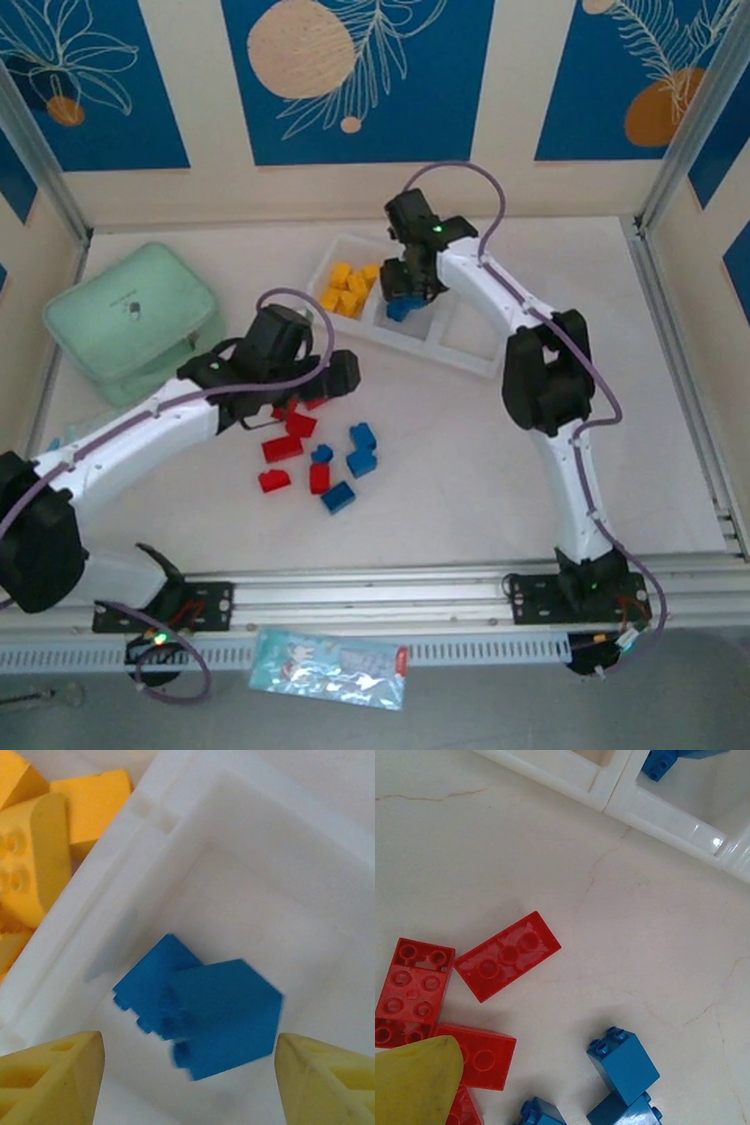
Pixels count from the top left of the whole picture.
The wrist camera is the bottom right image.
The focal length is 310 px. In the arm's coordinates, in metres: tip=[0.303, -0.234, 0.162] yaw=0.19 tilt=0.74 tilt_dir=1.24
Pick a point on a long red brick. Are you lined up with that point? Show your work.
Long red brick: at (506, 955)
Spot straight below the gripper: (532, 1018)
Gap right in the picture ~ -0.021 m
Gap up in the picture ~ 0.042 m
Picture right, in the arm's axes = (cos(yaw), sin(yaw)) = (cos(0.19), sin(0.19)) = (0.982, 0.189)
Picture up, in the arm's axes = (-sin(yaw), cos(yaw)) = (-0.189, 0.982)
Move = gap right * picture right + gap up * picture up = -0.021 * (0.982, 0.189) + 0.042 * (-0.189, 0.982) = (-0.029, 0.037) m
Target = tip + move = (0.303, -0.234) + (-0.029, 0.037) = (0.274, -0.197) m
Distance to move = sqrt((-0.029)**2 + 0.037**2) = 0.047 m
Lined up (within 0.02 m)? 0.047 >= 0.02, so no
